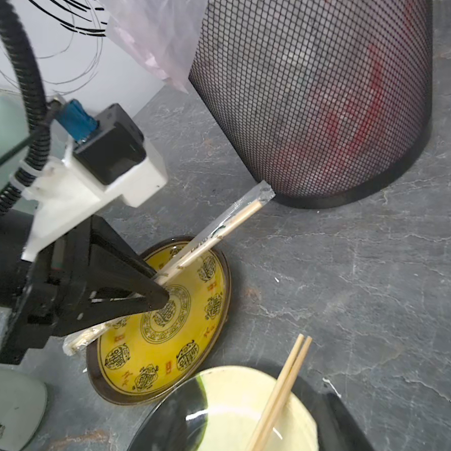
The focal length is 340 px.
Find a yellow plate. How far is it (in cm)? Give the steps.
Pixel: (156, 345)
Opposite edges: (97, 391), (230, 288)
Apparent span = √((230 − 97)² + (391 − 288)²) = 168 px
Actual span ≈ 13.4 cm
Depth = focal length × actual span / apparent span = 340 × 13.4 / 168 = 27.1 cm
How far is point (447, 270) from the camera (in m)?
0.230
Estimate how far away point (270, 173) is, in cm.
29.6
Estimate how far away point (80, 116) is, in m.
0.167
